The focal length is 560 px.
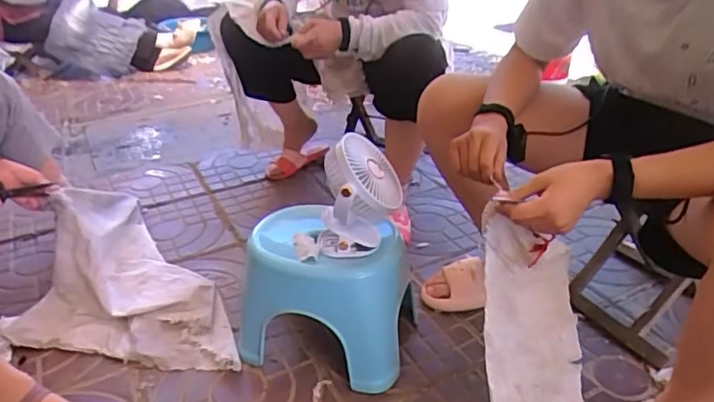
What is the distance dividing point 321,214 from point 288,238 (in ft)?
0.259

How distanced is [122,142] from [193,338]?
47.37 inches

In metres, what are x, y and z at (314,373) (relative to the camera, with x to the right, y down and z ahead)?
(-0.079, 0.323, 1.047)

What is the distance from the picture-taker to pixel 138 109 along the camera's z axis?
242.1 centimetres

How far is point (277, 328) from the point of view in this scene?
117.0 centimetres

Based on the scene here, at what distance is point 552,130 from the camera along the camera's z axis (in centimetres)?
98.5

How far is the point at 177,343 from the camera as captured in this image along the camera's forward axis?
1125mm

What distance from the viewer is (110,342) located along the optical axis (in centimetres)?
112.6

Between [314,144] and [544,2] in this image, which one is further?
[314,144]

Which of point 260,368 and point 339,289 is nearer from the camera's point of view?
point 339,289

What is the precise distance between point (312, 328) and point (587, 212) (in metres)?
0.830

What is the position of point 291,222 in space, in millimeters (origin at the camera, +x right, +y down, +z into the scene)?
(-122, 39, 1036)

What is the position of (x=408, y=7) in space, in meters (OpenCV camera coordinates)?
(0.132, -0.498, 1.431)

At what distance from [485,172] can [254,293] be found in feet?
1.625

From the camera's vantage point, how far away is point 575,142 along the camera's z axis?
3.237 feet

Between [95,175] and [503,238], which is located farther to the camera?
[95,175]

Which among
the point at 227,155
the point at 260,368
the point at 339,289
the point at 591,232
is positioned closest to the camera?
the point at 339,289

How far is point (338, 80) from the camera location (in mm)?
1573

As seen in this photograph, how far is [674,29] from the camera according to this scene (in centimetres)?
78.3

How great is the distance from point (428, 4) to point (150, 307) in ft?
3.161

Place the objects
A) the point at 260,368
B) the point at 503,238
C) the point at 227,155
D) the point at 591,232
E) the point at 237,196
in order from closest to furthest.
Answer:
1. the point at 503,238
2. the point at 260,368
3. the point at 591,232
4. the point at 237,196
5. the point at 227,155

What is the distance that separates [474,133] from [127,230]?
3.193 ft

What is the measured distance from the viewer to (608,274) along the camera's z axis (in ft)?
4.206
